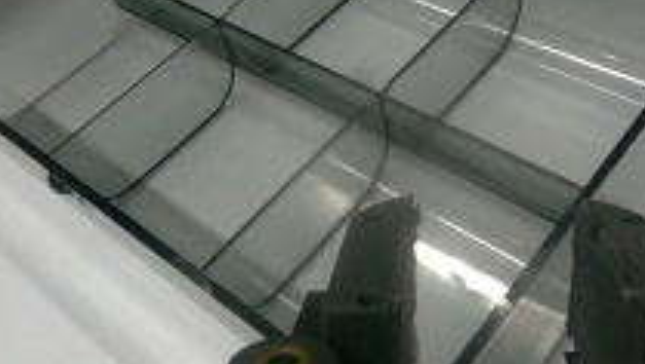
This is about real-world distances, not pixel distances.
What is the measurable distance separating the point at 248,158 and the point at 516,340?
11.3cm

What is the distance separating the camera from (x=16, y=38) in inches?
8.66

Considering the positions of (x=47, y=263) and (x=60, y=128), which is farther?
(x=60, y=128)

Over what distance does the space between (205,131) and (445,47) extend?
0.244 ft

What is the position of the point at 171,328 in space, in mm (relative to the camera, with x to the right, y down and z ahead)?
(-35, 35, 165)

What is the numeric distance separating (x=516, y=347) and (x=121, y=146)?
0.130 m

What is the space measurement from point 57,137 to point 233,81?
5.7 cm

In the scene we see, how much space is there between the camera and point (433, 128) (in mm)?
147

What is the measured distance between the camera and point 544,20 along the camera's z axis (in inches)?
7.32

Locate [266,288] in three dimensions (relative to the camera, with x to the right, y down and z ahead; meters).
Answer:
(-0.013, 0.025, 0.161)

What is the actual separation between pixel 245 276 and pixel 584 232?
0.096 m

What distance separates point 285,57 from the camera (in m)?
0.176

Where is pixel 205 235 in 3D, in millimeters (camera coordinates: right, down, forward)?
(-29, 14, 178)

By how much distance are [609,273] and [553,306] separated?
0.024 meters

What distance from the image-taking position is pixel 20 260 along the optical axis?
0.631 feet

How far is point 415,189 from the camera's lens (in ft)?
0.536

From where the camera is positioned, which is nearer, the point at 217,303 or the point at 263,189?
the point at 217,303

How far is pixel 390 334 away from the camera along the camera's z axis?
0.072 metres

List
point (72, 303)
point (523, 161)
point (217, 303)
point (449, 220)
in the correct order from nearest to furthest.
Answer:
point (217, 303), point (523, 161), point (449, 220), point (72, 303)

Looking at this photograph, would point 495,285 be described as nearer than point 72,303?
Yes

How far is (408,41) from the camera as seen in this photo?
0.672 ft

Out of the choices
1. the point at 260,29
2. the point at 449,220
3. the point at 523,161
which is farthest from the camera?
the point at 260,29

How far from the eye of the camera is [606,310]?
0.256ft
